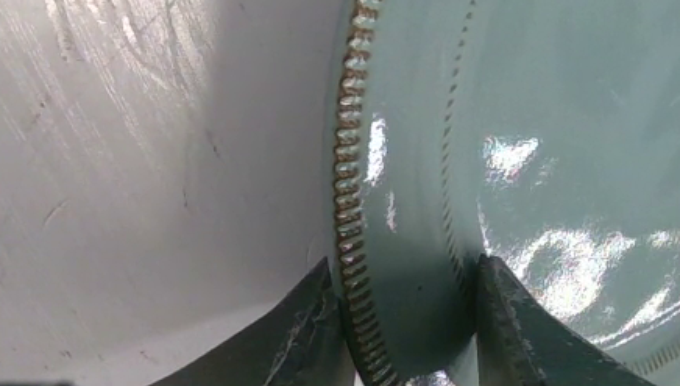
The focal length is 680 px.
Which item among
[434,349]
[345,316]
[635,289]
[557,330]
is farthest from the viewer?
[635,289]

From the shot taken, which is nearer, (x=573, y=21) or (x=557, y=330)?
(x=557, y=330)

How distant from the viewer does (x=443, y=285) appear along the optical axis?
14.1cm

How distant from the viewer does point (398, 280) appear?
133 millimetres

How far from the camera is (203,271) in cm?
14.6

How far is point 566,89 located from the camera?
0.154m

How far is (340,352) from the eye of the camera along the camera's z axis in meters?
0.107

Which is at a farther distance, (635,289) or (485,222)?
(635,289)

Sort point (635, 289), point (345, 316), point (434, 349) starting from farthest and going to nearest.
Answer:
1. point (635, 289)
2. point (434, 349)
3. point (345, 316)

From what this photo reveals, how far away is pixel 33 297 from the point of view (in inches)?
5.27

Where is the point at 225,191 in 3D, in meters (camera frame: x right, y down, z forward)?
(-0.023, 0.000, 0.143)

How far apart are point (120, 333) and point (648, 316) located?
0.146 meters

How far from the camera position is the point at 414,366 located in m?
0.140

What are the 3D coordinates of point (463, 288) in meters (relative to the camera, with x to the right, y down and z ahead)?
(0.027, 0.021, 0.146)

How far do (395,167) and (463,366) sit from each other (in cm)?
5.3

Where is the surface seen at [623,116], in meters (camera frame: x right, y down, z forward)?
(0.072, -0.019, 0.165)

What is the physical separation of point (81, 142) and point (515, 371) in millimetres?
88

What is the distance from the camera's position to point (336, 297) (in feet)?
0.388

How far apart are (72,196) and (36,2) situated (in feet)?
0.113

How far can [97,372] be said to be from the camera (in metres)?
0.143

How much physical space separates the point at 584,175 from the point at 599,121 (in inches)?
0.56

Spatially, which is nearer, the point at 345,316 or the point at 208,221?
the point at 345,316
